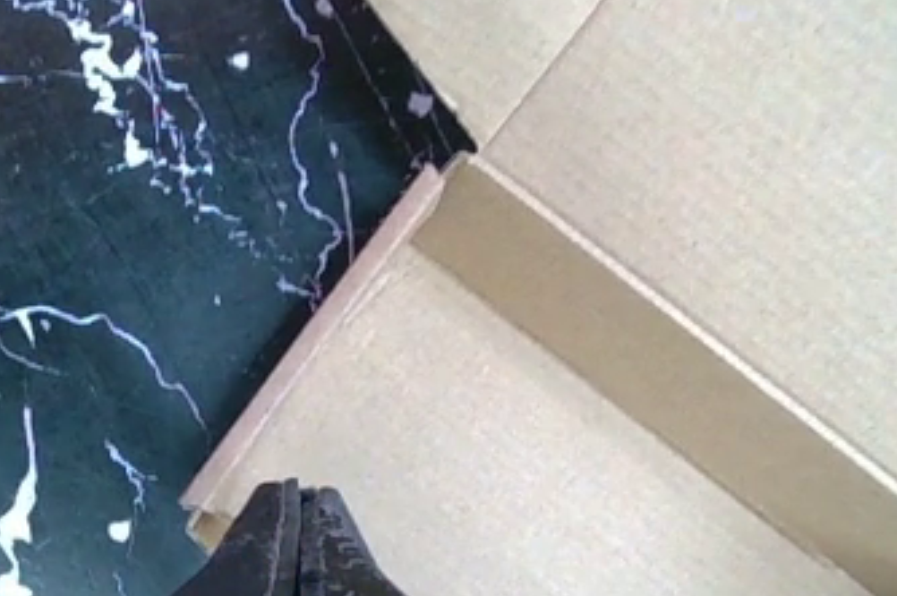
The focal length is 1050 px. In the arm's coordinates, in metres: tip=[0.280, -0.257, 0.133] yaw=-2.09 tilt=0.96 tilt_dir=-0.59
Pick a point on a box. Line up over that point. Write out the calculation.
Box: at (750, 379)
Going straight down, the gripper lands at: (258, 491)
Offset right in the picture: about 0.105 m
Offset up in the picture: about 0.026 m
Picture right, in the arm's axes = (cos(yaw), sin(yaw)) = (cos(-2.09), sin(-2.09)) = (-0.496, -0.868)
Picture up, in the arm's axes = (-sin(yaw), cos(yaw)) = (0.868, -0.496)
Move = offset right * picture right + offset up * picture up = 0.105 * (-0.496, -0.868) + 0.026 * (0.868, -0.496) = (-0.030, -0.104) m
Target = tip + move = (0.280, -0.257) + (-0.030, -0.104) = (0.250, -0.361) m
Length of the move = sqrt((-0.030)^2 + (-0.104)^2) = 0.108 m
Already lined up (within 0.02 m)? 0.108 >= 0.02, so no
